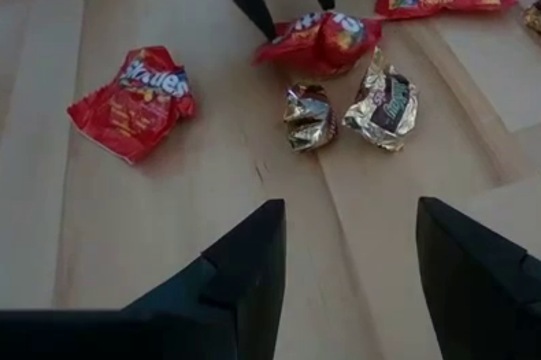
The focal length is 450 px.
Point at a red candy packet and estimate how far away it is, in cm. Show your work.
Location: (125, 117)
Edges: (95, 140), (180, 67)
Apparent size = √((180 − 95)² + (140 − 67)²) = 112 px
Real size ≈ 6.6 cm
Distance from the camera = focal length × real size / apparent size = 450 × 6.6 / 112 = 26.5 cm
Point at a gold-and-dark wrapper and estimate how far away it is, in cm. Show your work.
Location: (381, 115)
Edges: (359, 89), (416, 114)
Apparent size = √((416 − 359)² + (114 − 89)²) = 62 px
Real size ≈ 3.0 cm
Distance from the camera = focal length × real size / apparent size = 450 × 3.0 / 62 = 21.8 cm
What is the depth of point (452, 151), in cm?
21.5
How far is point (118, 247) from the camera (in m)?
0.216
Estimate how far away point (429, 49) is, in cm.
25.8
